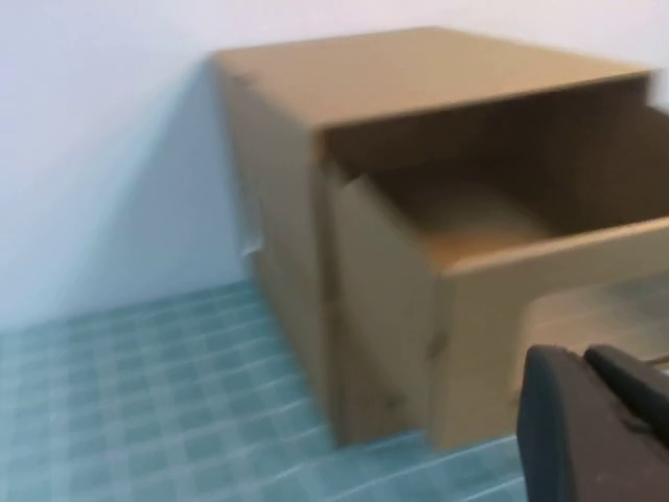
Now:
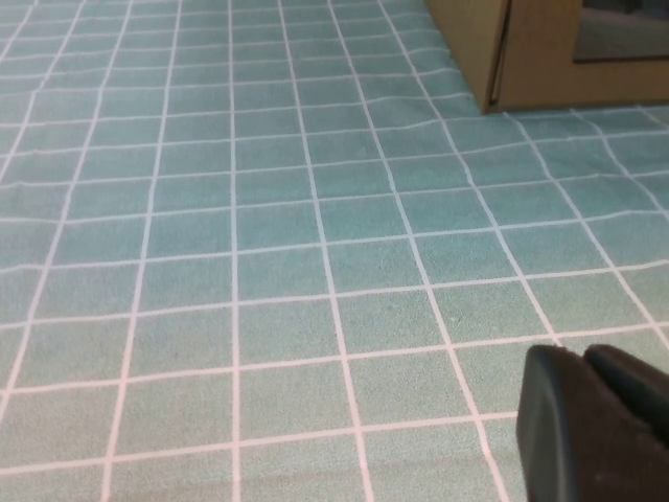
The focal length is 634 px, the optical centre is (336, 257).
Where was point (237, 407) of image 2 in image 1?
out of view
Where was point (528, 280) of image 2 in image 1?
out of view
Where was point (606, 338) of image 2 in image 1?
out of view
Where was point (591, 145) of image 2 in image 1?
[421, 476]
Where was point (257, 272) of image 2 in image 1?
out of view
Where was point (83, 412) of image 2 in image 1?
out of view
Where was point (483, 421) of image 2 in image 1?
out of view
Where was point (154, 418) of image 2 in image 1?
out of view
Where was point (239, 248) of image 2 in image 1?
out of view
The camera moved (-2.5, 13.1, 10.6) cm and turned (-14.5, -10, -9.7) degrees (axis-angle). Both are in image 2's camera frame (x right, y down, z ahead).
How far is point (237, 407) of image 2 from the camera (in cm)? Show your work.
Match in image 1: out of view, so can't triangulate
Estimated depth ≈ 26.7 cm
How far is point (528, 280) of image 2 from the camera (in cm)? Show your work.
Match in image 1: out of view, so can't triangulate
Estimated depth ≈ 31.7 cm
